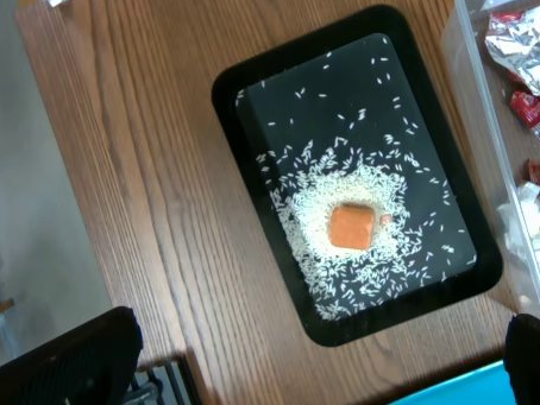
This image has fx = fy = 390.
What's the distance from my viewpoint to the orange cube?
36 cm
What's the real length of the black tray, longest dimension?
29 cm
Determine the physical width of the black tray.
20 cm
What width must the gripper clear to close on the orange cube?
4 cm
